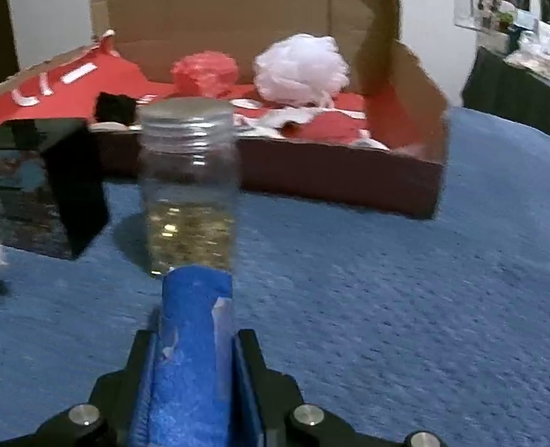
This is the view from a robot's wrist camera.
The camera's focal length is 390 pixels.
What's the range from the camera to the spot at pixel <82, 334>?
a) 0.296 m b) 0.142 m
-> b) 0.142 m
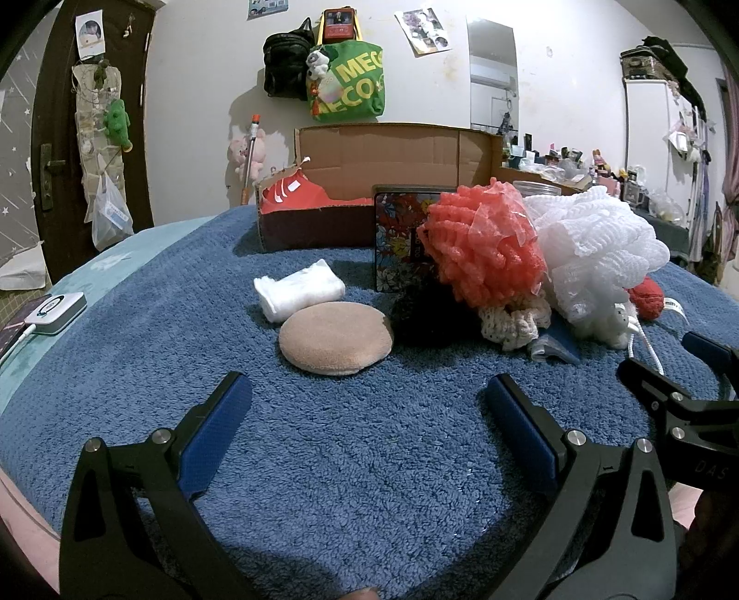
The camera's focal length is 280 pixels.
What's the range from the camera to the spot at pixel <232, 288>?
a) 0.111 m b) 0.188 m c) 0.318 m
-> b) 0.188 m
